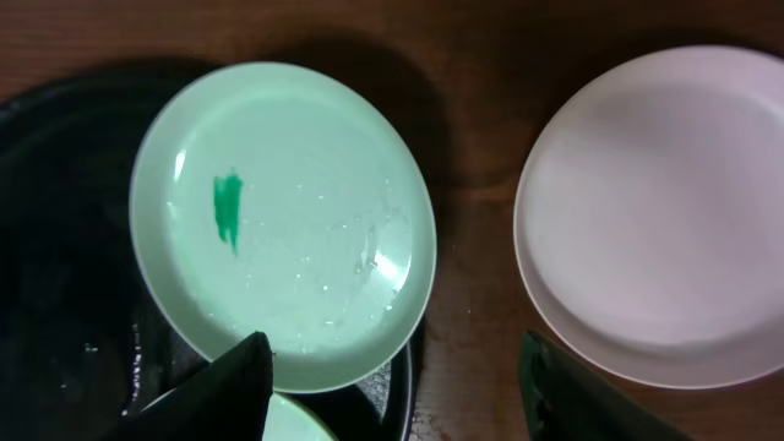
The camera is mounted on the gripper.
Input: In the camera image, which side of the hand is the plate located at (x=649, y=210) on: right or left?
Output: right
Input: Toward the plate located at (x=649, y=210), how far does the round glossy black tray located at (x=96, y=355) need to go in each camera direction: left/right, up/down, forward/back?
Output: 35.5 cm right, 10.1 cm up, 4.7 cm back
